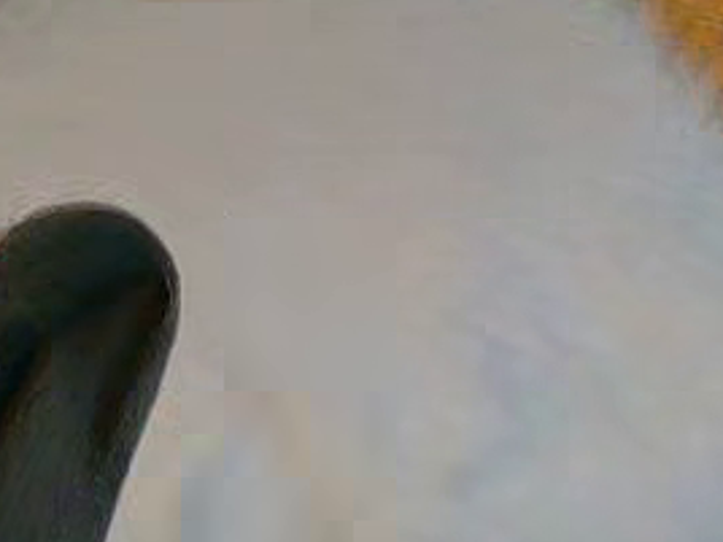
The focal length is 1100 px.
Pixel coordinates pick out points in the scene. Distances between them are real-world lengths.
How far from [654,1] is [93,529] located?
0.964m

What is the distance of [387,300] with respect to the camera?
612 millimetres

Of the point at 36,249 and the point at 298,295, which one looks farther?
the point at 298,295

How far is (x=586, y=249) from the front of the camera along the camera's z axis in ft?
2.076

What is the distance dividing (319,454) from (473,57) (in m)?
0.505

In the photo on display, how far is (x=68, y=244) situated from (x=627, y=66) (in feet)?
2.700

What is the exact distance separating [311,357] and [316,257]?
0.105 metres

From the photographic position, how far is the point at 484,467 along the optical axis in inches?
19.37

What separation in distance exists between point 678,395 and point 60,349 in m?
0.465

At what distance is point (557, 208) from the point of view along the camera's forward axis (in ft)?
2.223

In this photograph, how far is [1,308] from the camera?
82 mm

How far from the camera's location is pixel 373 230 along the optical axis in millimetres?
688

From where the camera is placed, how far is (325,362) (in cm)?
57.0

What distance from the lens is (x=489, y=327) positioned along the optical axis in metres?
0.578

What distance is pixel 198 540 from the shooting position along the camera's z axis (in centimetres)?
48.3

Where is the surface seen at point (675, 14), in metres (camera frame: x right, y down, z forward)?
(0.271, -0.220, 0.930)

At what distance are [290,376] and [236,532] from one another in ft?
0.322

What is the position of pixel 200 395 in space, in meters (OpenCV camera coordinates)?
(-0.079, 0.061, 0.556)

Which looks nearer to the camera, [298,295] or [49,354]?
[49,354]

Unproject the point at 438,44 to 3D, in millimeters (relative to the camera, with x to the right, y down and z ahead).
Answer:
(69, -202, 977)
